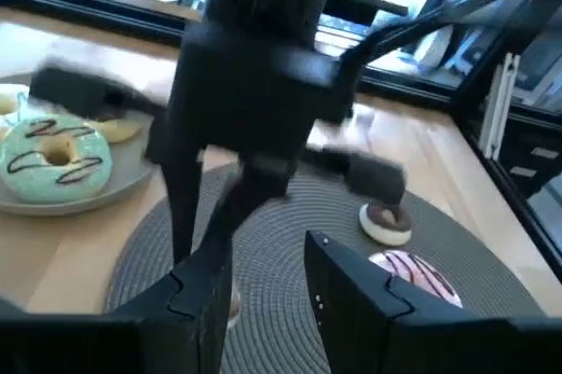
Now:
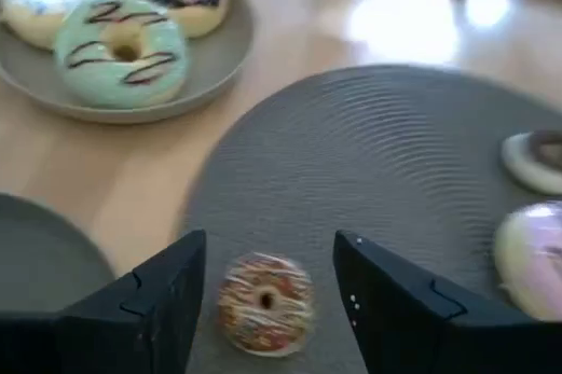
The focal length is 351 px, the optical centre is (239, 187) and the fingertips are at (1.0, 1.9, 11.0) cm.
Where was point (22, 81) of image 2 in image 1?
out of view
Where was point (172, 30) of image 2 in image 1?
[98, 140]
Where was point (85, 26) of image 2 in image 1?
[25, 139]
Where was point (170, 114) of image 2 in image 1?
[97, 205]
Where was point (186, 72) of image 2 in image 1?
[109, 172]
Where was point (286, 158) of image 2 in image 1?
[196, 235]
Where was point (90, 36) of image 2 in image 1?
[29, 147]
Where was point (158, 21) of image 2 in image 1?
[87, 133]
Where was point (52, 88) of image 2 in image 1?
out of view
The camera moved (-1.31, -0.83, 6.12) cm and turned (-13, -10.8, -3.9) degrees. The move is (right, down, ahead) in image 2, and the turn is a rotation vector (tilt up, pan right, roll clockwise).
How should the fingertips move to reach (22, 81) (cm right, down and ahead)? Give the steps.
In image 1: out of view, so can't triangulate
Depth by eye ≈ 22.8 cm
Right of the camera ≈ -14.3 cm
Down from the camera ≈ -7.0 cm
From the fingertips = (right, down, depth) - fingertips = (-14.3, -7.0, 22.8) - (1.0, 1.9, 11.0) = (-15.3, -8.9, 11.8) cm
Between the fingers? no
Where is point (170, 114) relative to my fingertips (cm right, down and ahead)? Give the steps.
In image 1: (97, 205)
Lens distortion: small
Corrected for the turn = (97, 205) rotated by (13, 10.8, 3.9) degrees = (170, 119)
Disparity in y = 119 - 114 = 5 px, too small to triangulate
Depth by eye ≈ 22.7 cm
Right of the camera = (x - centre x) × depth / focal length = (170 - 239) × 22.7 / 351 = -4.5 cm
Down from the camera = (y - centre y) × depth / focal length = (114 - 187) × 22.7 / 351 = -4.7 cm
From the fingertips = (right, down, depth) - fingertips = (-4.5, -4.7, 22.7) - (1.0, 1.9, 11.0) = (-5.5, -6.6, 11.7) cm
Between the fingers? no
